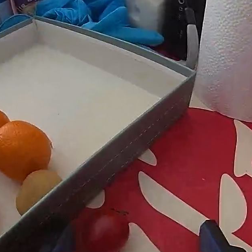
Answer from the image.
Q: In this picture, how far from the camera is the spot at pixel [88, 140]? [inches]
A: The spot at pixel [88, 140] sits about 6.4 in away.
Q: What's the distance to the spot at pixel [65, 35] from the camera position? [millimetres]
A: It's about 236 mm away.
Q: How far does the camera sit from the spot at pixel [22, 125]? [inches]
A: It's about 5.0 in away.
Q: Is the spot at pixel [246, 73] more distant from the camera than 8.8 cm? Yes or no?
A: yes
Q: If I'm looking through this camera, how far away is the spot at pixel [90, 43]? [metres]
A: Roughly 0.217 m from the viewpoint.
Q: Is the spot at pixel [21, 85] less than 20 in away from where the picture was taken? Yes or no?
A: yes
